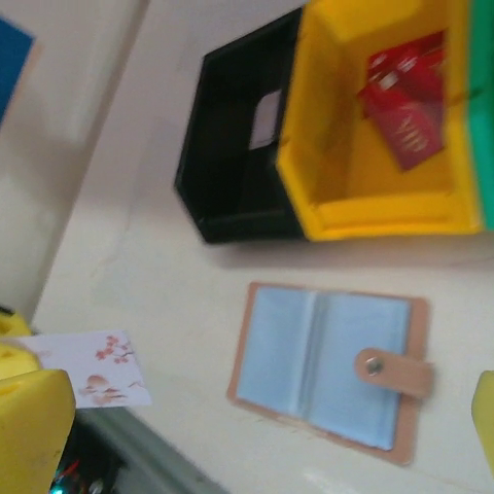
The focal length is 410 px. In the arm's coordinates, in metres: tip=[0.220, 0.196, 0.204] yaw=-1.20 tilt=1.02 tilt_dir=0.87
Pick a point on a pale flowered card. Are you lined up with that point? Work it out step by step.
Pale flowered card: pixel (90, 379)
Going straight down, the gripper lands at: (476, 402)
Offset right in the picture ≈ -0.163 m
Offset up in the picture ≈ 0.011 m
Picture right, in the arm's axes = (cos(yaw), sin(yaw)) = (cos(-1.20), sin(-1.20)) = (0.362, -0.932)
Picture up, in the arm's axes = (-sin(yaw), cos(yaw)) = (0.932, 0.362)
Move = offset right · picture right + offset up · picture up = -0.163 · (0.362, -0.932) + 0.011 · (0.932, 0.362) = (-0.049, 0.156) m
New position = tip + move = (0.220, 0.196) + (-0.049, 0.156) = (0.171, 0.352) m
Distance to move = √((-0.049)² + 0.156²) = 0.164 m
Lined up (within 0.02 m)? 0.164 ≥ 0.02, so no
